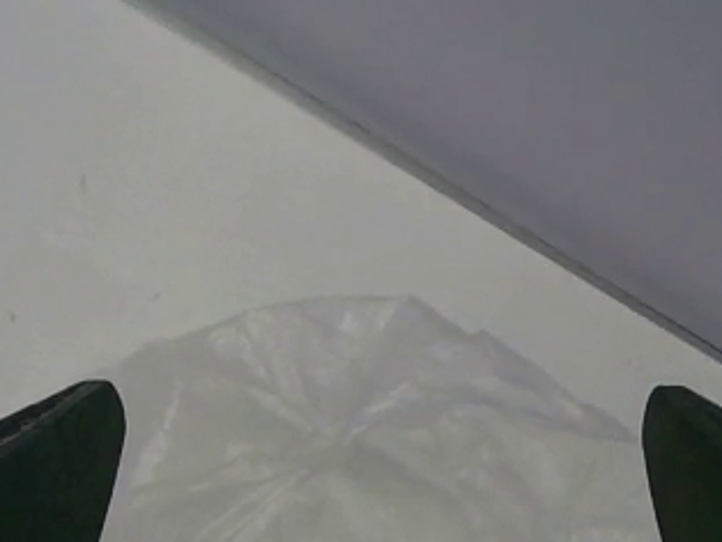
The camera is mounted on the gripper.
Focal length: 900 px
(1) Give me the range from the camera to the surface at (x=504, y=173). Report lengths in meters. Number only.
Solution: 0.805
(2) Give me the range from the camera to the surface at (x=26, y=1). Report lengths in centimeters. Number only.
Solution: 68.3
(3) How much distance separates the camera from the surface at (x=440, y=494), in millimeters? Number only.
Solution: 597
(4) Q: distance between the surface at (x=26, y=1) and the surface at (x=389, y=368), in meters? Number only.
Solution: 0.383
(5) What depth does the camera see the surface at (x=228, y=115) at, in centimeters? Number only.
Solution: 72.9
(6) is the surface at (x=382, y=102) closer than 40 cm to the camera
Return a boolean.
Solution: False
